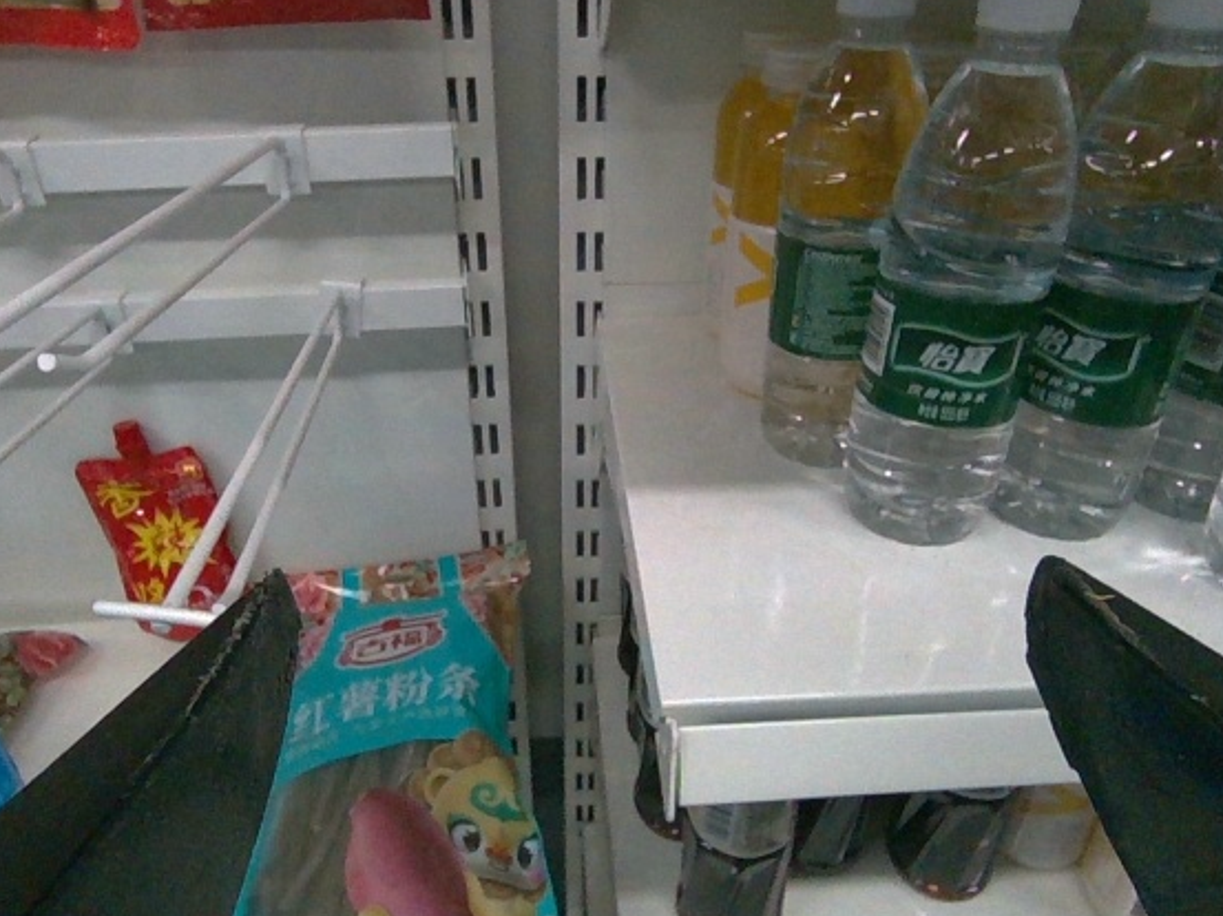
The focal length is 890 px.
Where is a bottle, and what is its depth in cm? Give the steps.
Pixel: (971, 240)
Edge pixels: (886, 230), (1050, 274)
Apparent size = √((1050 − 886)² + (274 − 230)²) = 170 px
Physical size ≈ 6.2 cm
Distance from the camera = focal length × physical size / apparent size = 890 × 6.2 / 170 = 32.5 cm
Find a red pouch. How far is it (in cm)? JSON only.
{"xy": [151, 496], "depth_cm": 63.3}
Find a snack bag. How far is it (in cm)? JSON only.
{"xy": [396, 821], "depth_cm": 48.8}
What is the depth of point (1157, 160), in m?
0.319
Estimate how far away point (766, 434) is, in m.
0.466
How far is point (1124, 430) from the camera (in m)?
0.361
